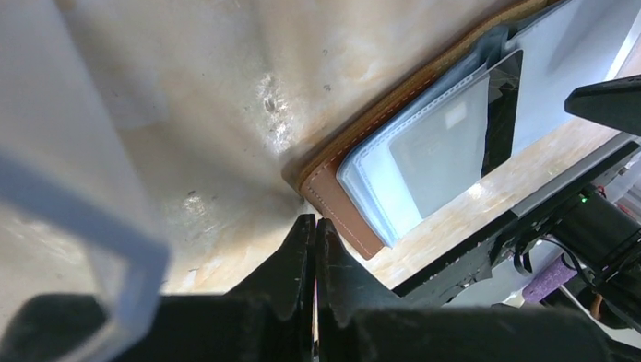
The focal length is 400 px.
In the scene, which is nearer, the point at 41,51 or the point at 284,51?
the point at 41,51

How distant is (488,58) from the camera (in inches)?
5.29

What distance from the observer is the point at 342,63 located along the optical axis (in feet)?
0.357

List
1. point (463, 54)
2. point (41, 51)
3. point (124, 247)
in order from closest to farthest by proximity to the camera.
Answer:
1. point (41, 51)
2. point (124, 247)
3. point (463, 54)

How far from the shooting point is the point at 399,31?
4.42 inches

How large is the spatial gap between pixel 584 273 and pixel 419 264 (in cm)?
22.5

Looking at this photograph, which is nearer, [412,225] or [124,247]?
[124,247]

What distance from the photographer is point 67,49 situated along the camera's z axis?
0.068m

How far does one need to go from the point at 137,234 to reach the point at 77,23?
6.0 cm

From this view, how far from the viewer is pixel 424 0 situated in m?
0.109

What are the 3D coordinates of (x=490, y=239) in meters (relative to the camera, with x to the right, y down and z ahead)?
(0.154, 0.054, 0.364)

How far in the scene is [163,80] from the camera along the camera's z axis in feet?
0.272

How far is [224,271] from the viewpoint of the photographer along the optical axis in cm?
15.0

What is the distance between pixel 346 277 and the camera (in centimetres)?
8.8

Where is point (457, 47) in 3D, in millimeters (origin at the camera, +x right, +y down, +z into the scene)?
(44, -43, 129)

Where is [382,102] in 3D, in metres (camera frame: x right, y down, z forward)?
(0.020, -0.025, 0.129)

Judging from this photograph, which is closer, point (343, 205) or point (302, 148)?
point (302, 148)

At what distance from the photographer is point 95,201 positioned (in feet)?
0.305

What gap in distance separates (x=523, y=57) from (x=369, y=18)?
0.236 ft

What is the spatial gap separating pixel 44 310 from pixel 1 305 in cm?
9.3

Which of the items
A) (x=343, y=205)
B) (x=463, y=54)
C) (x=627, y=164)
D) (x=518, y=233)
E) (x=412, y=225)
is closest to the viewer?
(x=463, y=54)

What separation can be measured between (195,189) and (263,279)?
0.127 ft

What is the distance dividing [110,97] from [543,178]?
1.101ft
